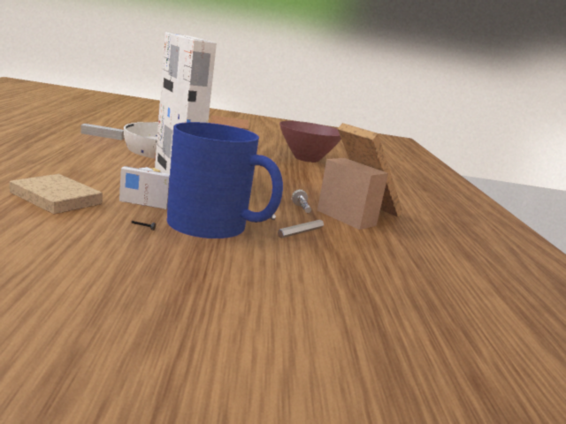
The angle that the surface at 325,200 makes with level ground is 90°.
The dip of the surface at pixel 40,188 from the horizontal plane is 1°.
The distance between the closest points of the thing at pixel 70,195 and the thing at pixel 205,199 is 6.9cm.
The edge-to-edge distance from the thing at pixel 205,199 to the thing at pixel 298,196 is 7.8cm.
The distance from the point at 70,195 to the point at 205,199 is 13.7cm.
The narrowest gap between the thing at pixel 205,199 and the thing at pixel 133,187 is 1.0cm.
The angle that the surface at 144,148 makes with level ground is 74°.
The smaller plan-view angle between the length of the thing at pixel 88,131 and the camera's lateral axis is 3°.
